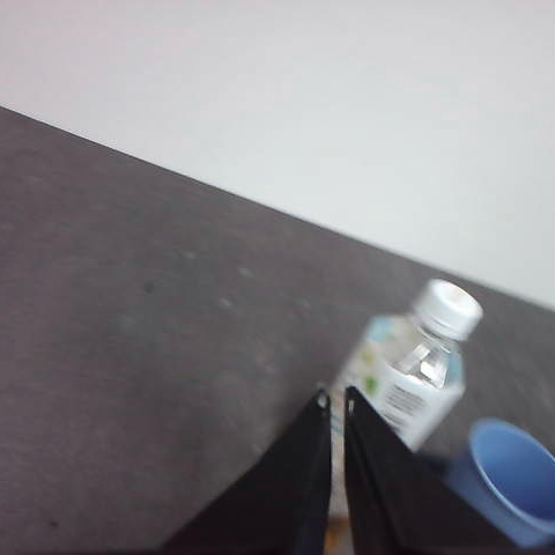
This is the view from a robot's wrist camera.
Relative to my gripper, is the bottle at (x=405, y=364) on the left or the right? Tell me briefly.
=> Pretty sure it's right.
remaining fingertip advance to the bottle at (x=405, y=364)? Tell me briefly.
=> 14.1 cm or so.
